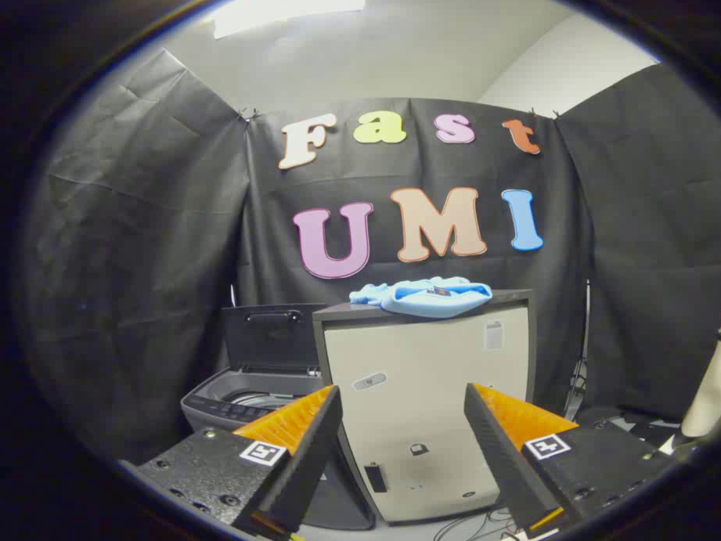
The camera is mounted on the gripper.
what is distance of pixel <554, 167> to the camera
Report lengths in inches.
Approximately 35.4 inches.
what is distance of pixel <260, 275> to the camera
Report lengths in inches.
Approximately 37.8 inches.
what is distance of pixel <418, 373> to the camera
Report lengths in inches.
Approximately 15.0 inches.
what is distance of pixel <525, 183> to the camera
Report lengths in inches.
Approximately 35.7 inches.
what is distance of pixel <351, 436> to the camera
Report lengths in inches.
Approximately 14.7 inches.
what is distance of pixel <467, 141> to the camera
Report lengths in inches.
Approximately 37.3 inches.
